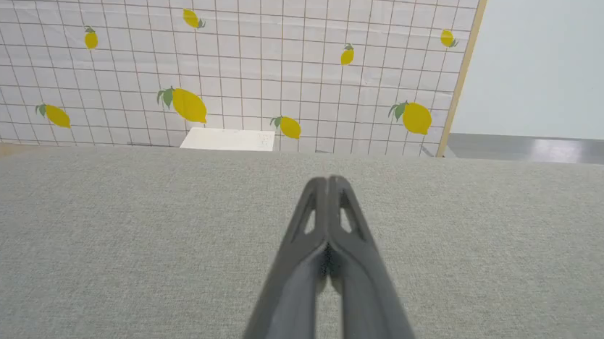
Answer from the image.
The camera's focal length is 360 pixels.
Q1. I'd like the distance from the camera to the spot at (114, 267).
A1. The depth is 267 millimeters.

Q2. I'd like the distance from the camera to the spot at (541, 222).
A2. The depth is 329 millimeters.

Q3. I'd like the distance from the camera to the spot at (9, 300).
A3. The depth is 239 millimeters.

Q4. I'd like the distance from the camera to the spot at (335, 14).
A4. The depth is 802 millimeters.

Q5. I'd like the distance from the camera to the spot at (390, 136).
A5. The depth is 973 millimeters.

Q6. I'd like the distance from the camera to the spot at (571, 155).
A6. The depth is 1201 millimeters.

